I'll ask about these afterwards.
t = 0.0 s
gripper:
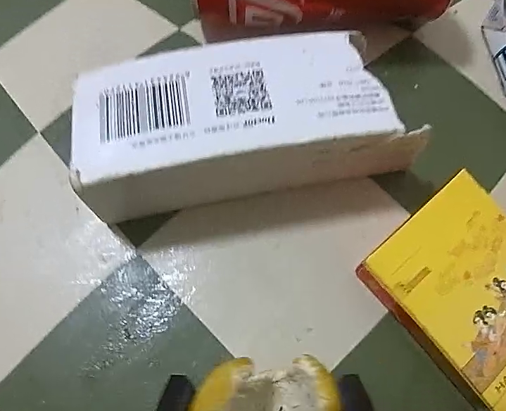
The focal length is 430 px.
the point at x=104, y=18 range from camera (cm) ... 23.9
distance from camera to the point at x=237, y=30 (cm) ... 19.9
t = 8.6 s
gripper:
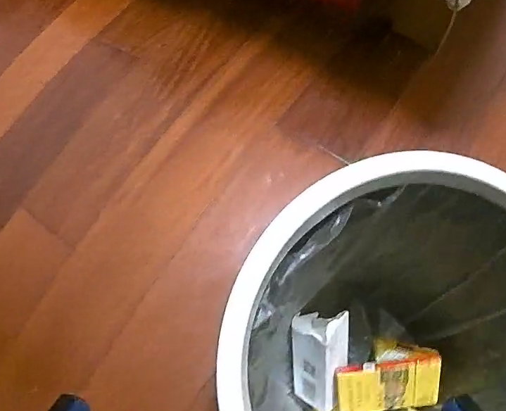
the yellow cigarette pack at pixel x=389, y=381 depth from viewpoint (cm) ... 36.0
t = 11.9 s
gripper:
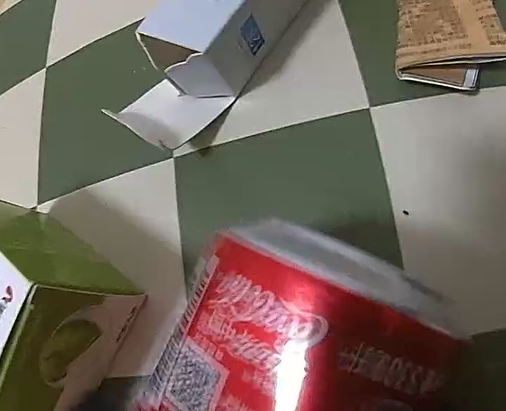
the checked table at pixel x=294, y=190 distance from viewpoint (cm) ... 13.4
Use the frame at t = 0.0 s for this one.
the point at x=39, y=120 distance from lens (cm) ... 20.8
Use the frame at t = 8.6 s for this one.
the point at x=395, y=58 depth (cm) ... 62.8
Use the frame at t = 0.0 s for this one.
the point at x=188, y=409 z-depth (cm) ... 10.4
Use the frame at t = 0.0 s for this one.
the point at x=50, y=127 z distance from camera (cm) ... 20.6
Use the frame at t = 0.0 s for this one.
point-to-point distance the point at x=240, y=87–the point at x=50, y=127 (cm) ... 10.9
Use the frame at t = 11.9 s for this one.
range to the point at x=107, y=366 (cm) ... 14.3
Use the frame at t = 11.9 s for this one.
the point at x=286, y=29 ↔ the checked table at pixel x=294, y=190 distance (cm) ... 6.2
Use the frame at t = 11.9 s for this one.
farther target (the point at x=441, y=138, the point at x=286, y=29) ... point at x=286, y=29
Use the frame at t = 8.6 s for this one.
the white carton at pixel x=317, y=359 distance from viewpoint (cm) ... 37.4
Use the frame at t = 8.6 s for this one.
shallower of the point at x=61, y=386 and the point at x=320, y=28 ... point at x=61, y=386
